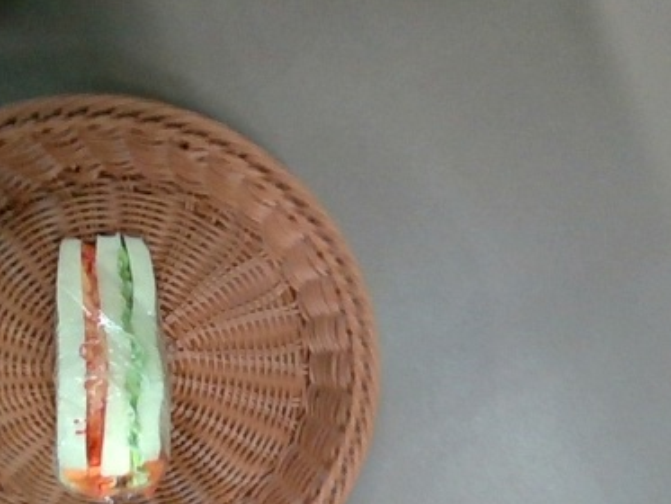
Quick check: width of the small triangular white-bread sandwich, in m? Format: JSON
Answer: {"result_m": 0.054}
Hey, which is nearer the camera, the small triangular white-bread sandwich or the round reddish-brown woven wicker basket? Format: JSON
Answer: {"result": "small triangular white-bread sandwich"}
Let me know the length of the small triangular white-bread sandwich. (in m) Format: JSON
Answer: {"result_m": 0.143}
